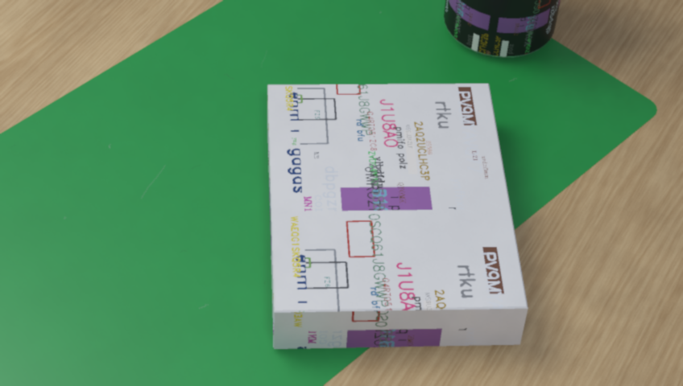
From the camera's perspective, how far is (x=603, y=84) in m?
0.953

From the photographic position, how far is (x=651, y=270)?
84.9 cm

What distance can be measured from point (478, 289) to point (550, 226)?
0.322 feet

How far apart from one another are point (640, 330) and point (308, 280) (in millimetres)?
188

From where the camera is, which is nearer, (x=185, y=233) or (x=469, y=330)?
(x=469, y=330)

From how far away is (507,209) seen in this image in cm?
83.1

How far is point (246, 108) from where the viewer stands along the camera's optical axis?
0.924m

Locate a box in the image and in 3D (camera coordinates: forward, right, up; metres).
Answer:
(390, 218), at (0.822, 0.027, -0.014)

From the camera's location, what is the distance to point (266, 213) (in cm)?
86.6

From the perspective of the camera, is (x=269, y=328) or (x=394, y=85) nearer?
(x=269, y=328)

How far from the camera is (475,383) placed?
2.596ft

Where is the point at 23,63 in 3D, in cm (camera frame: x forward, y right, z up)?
(94.3, -20.2, 8.2)

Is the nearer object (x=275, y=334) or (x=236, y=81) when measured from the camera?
(x=275, y=334)

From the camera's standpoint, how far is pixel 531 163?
2.961 ft

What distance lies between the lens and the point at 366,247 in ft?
2.649

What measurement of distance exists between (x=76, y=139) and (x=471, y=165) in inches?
9.47

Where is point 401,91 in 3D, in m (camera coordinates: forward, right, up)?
(0.892, 0.036, 0.061)

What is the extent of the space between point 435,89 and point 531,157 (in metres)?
0.073
